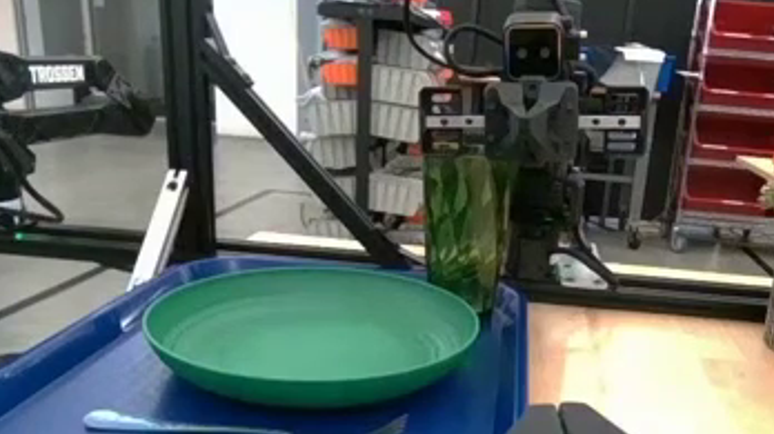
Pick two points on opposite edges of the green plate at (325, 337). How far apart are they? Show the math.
Actual size ≈ 23.0 cm
Edges: (147, 338), (474, 338)
Apparent size = 474 - 147 = 327 px
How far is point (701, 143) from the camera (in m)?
4.215
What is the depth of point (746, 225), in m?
4.411
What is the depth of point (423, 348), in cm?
56.2
